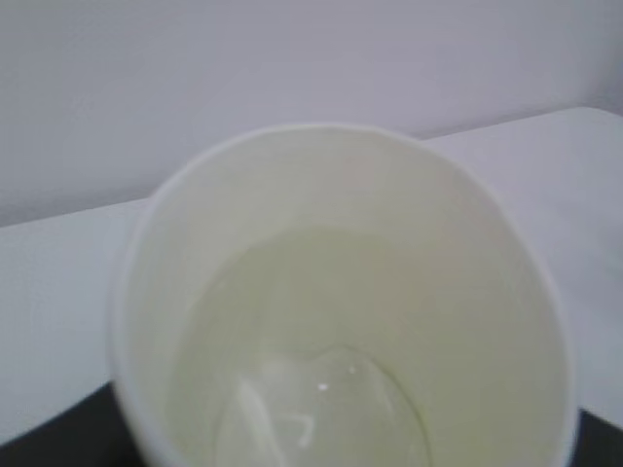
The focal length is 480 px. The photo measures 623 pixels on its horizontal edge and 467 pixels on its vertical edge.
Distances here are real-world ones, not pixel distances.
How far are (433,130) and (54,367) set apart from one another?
0.422m

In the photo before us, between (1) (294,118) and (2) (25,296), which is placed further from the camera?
(1) (294,118)

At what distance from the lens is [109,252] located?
30.4 cm

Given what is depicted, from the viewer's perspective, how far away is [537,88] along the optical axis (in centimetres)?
57.6

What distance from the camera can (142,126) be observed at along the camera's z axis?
0.359m

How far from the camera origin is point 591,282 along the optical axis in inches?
12.29

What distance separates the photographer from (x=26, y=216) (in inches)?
13.72

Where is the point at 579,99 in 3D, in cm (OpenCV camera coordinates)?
(35.3, -15.5, 63.6)

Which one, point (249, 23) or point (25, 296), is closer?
point (25, 296)

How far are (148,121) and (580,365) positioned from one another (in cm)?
31.9

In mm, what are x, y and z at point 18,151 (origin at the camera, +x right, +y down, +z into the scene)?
(-197, -45, 325)

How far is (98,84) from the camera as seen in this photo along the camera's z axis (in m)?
0.328

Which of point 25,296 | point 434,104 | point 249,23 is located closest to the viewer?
point 25,296

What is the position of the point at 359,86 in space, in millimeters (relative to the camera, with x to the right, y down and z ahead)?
(44, -120, 438)

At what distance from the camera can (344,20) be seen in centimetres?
39.5

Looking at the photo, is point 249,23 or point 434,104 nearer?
point 249,23

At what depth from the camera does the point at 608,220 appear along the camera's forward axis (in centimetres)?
38.5

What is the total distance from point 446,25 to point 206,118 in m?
0.242

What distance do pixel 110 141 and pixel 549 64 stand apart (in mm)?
490

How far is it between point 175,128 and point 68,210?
0.329ft

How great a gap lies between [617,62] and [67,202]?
0.675 meters

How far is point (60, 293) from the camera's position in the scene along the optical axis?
0.269 m

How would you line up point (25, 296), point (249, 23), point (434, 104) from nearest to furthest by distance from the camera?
point (25, 296)
point (249, 23)
point (434, 104)
